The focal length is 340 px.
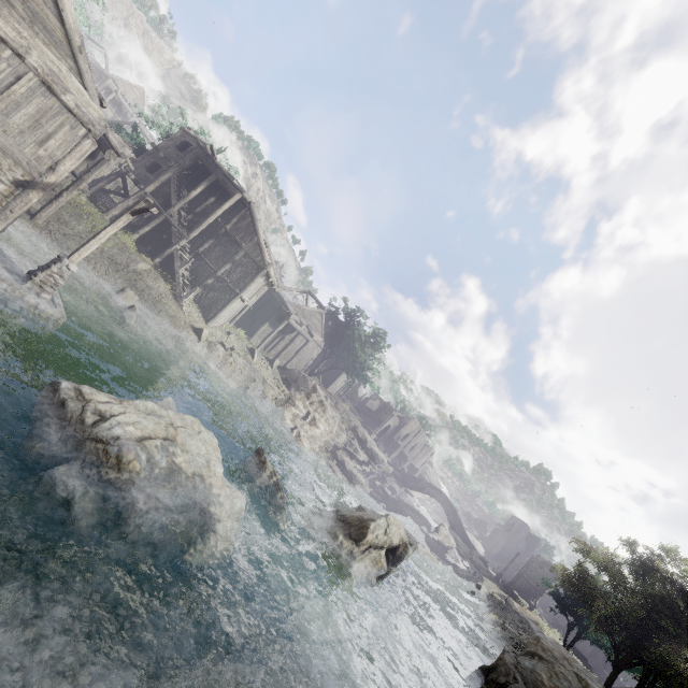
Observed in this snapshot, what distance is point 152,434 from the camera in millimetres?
9641

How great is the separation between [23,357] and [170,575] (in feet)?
25.4

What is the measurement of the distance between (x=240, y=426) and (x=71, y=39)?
695 inches

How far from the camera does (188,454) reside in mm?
10547

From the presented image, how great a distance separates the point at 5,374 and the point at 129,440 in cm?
415

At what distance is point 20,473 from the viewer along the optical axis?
7.32 meters

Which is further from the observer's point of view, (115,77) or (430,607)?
(115,77)

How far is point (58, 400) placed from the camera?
8070 mm

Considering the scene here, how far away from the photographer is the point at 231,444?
17.8 metres

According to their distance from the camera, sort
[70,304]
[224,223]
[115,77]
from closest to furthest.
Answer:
[70,304] < [224,223] < [115,77]

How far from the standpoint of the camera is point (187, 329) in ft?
78.1

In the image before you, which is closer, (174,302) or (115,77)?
(174,302)

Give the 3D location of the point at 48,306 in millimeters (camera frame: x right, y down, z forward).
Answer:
(-10160, -1277, 11844)

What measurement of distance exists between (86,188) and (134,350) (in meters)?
8.86

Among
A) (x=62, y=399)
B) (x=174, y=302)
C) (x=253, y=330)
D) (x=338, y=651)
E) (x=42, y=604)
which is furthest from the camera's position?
(x=253, y=330)

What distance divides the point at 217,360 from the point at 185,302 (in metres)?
5.28

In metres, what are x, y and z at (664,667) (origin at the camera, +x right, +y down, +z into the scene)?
(17.61, 17.72, 18.88)

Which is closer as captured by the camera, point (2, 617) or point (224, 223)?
point (2, 617)

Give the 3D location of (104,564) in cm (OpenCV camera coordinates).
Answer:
(-495, 457, 712)

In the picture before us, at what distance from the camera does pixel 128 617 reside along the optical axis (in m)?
6.61

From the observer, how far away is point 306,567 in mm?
14219

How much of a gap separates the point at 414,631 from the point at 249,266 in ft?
84.1

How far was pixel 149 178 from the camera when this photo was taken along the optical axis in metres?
25.7
